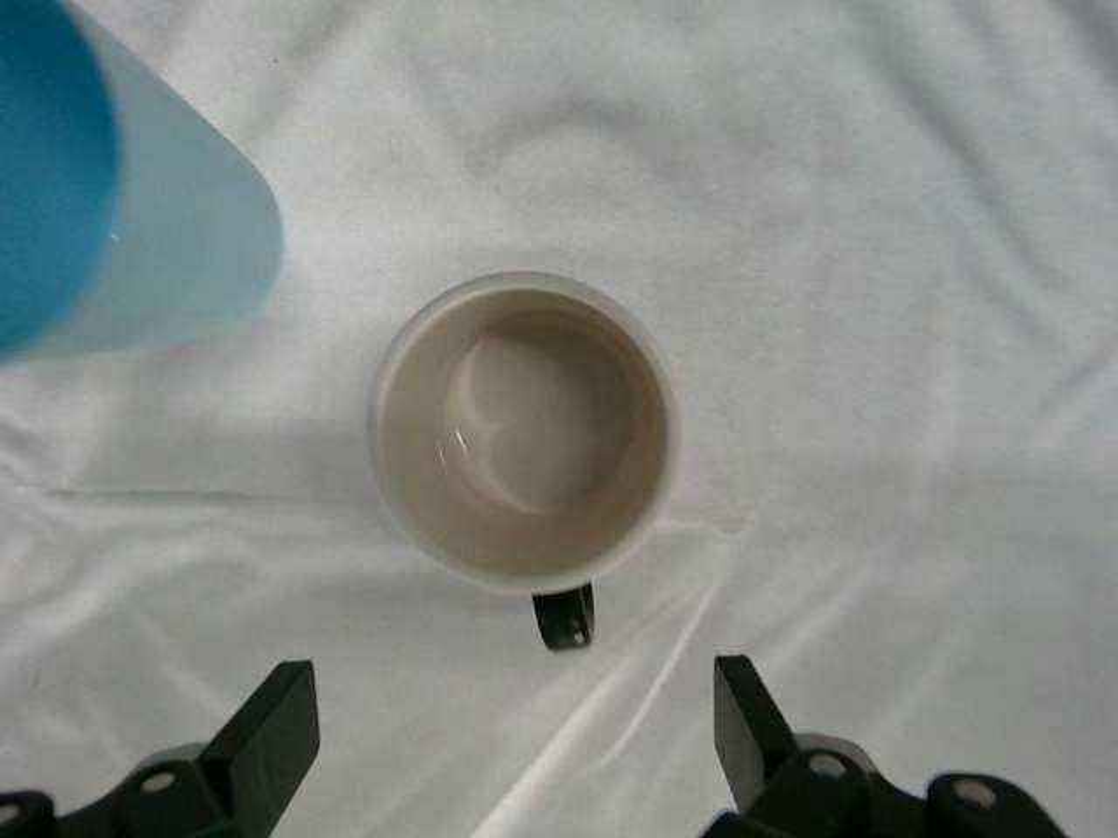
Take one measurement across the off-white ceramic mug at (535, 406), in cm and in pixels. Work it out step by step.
Actual size ~ 11.8 cm
Opposite edges: (450, 569), (596, 291)
Size in pixels = sqrt((596 - 450)**2 + (569 - 291)**2) = 314 px
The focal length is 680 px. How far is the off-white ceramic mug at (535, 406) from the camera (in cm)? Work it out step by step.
Distance = focal length * actual size / size in pixels = 680 * 11.8 / 314 = 25.6 cm
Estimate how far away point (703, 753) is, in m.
0.278
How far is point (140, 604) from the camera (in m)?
0.288
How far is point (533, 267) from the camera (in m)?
0.270
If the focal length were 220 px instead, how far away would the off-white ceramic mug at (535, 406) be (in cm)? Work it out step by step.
Distance = focal length * actual size / size in pixels = 220 * 11.8 / 314 = 8.3 cm
